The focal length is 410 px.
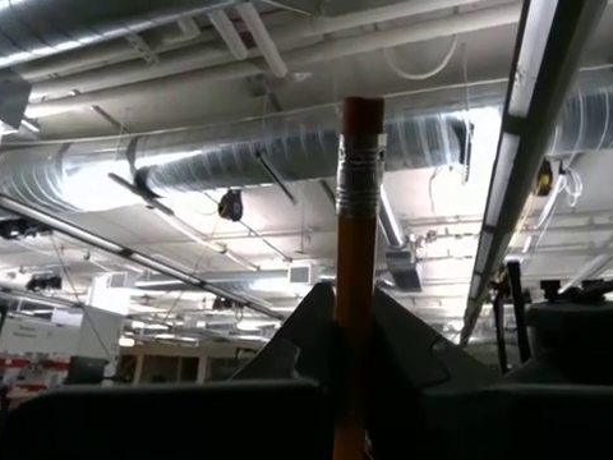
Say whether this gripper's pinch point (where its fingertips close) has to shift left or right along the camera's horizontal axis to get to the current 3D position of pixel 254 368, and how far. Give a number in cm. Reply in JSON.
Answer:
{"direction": "left", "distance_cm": 2.1}

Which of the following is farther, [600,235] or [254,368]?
[600,235]

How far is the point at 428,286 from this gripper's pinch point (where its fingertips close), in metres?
5.784

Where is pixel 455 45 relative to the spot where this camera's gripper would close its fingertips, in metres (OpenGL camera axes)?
(0.795, 1.022, -2.112)

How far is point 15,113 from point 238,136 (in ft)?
4.223

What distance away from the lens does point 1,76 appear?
7.700 feet

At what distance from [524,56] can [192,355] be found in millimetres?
5067

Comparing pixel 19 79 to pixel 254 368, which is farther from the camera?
pixel 19 79

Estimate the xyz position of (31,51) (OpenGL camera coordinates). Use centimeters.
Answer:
(-124.8, 80.8, -189.4)

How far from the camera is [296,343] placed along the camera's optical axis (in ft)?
0.235

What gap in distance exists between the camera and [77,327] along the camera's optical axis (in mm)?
5004

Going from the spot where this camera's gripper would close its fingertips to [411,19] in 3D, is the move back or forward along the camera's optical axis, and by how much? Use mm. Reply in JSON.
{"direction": "forward", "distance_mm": 1992}

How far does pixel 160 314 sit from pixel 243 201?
85.84 inches

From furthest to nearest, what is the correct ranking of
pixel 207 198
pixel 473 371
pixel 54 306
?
pixel 54 306 → pixel 207 198 → pixel 473 371

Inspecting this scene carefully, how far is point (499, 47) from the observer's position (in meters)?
2.219

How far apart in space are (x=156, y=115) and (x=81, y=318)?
128.17 inches

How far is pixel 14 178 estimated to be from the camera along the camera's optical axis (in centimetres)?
331.5

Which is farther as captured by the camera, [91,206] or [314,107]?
[91,206]

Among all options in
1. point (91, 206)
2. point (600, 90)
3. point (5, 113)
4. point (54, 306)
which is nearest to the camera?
point (600, 90)

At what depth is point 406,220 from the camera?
4.366 m

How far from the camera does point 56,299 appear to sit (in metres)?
5.053

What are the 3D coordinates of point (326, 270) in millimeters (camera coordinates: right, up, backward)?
(269, -542, -5569)

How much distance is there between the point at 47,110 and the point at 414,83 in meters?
2.574

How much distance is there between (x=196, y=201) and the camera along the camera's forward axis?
4113 millimetres

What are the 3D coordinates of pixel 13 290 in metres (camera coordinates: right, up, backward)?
(-3.537, -0.733, -5.028)

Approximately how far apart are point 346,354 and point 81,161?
3591 millimetres

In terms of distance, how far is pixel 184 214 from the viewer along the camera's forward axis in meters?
4.380
